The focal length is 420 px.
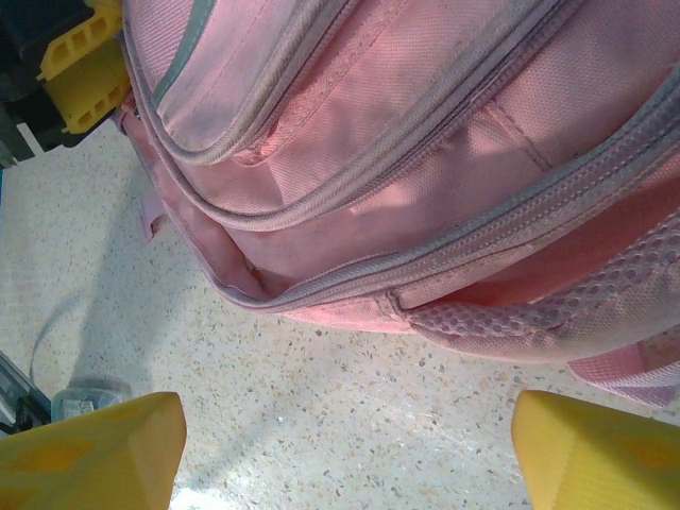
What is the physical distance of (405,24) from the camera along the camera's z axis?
108 millimetres

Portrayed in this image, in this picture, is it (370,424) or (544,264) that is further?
(370,424)

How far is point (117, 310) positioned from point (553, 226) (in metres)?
0.367

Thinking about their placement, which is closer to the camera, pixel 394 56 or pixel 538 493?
pixel 538 493

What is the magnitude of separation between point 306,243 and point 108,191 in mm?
302

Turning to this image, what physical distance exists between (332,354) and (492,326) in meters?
0.127

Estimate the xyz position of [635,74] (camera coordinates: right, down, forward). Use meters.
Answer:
(0.066, -0.041, 0.092)

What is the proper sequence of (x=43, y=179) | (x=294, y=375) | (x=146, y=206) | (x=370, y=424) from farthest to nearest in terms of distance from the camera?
(x=43, y=179) > (x=146, y=206) > (x=294, y=375) > (x=370, y=424)

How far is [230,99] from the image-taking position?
0.135 metres

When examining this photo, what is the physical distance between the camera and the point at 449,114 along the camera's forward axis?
0.364ft

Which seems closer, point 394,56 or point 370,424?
point 394,56

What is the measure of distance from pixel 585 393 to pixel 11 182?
0.655m

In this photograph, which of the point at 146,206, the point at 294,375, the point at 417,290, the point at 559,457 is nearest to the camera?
the point at 559,457

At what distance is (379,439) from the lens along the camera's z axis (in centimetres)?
20.9

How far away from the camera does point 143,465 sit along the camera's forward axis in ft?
0.253

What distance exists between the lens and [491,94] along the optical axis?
10.7 centimetres

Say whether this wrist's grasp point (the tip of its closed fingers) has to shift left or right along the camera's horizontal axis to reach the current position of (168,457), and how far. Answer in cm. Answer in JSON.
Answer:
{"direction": "left", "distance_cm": 3.8}

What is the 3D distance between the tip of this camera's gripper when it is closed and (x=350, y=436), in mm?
140

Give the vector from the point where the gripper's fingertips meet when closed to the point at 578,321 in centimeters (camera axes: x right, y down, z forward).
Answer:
(5.6, -2.0, 0.7)

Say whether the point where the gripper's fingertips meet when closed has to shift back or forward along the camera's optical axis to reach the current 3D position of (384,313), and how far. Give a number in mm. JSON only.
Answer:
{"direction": "forward", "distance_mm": 40}

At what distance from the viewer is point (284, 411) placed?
0.248m

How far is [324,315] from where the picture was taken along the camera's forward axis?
149 millimetres

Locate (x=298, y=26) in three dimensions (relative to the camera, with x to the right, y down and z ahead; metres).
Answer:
(-0.011, -0.062, 0.109)

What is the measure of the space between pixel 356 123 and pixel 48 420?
0.505m

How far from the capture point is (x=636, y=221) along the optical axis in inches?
3.99

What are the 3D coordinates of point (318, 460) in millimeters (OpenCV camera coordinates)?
(-13, 113, 233)

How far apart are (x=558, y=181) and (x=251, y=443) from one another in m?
0.240
